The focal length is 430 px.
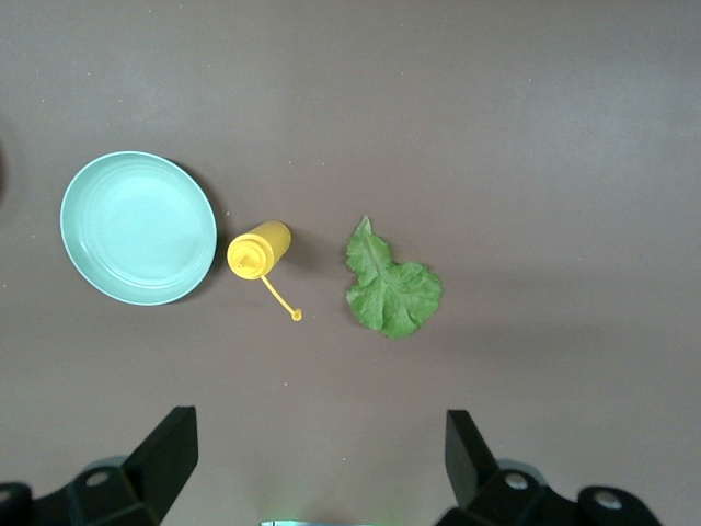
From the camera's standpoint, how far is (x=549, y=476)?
65.0 cm

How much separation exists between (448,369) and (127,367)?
463 mm

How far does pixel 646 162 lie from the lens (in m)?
0.544

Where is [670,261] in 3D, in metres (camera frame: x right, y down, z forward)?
(0.434, -0.005, 0.574)

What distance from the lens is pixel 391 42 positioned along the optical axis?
0.511 m

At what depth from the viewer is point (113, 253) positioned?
0.564 meters

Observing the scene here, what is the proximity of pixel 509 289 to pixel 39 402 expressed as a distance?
2.296 feet

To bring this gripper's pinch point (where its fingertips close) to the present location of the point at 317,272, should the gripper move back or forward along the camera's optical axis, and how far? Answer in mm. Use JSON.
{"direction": "forward", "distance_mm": 413}

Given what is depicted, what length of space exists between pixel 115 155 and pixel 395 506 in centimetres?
64.5

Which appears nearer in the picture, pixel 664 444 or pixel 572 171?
pixel 572 171

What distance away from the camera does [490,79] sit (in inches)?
20.52

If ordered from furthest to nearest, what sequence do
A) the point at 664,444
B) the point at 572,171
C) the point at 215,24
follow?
the point at 664,444 > the point at 572,171 > the point at 215,24

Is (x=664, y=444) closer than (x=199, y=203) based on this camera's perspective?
No

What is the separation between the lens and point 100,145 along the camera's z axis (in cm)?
53.9

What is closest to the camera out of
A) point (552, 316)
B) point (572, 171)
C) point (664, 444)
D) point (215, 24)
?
point (215, 24)

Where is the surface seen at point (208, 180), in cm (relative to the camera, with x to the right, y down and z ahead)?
(-18.7, -11.0, 54.8)

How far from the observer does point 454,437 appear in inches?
5.33

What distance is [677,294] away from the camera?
0.584 meters

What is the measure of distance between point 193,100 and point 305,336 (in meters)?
0.342

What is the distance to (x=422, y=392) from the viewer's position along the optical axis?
0.617 meters

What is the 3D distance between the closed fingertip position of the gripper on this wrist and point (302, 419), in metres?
0.497

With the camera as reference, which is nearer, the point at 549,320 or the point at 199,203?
the point at 199,203

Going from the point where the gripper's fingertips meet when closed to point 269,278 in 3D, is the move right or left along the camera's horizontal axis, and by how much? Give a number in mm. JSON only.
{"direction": "left", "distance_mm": 102}

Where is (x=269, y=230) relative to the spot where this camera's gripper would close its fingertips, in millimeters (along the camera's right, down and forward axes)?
(-83, -98, 315)

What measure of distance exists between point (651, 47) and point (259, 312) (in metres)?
0.601

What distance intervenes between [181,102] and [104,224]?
0.189 metres

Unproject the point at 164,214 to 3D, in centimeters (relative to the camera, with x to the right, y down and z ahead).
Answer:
(-24.7, -6.6, 55.3)
